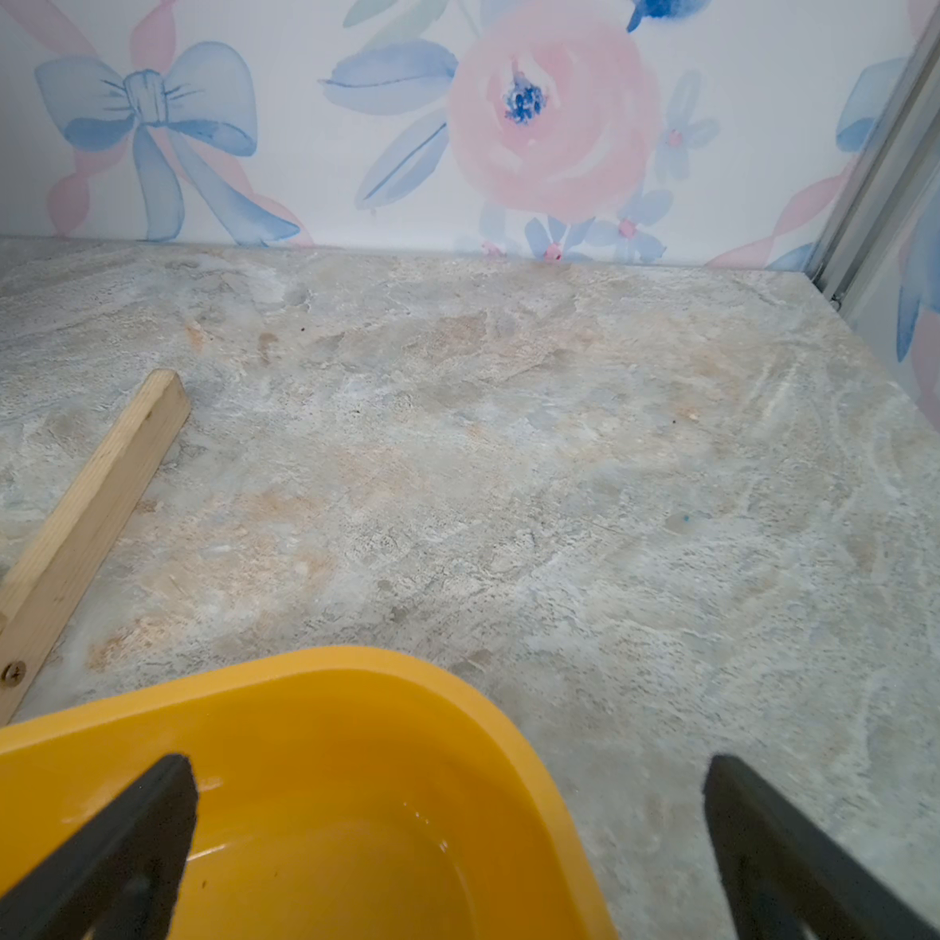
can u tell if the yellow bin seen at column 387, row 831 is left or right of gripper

left

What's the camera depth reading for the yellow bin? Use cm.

approx. 15.7 centimeters

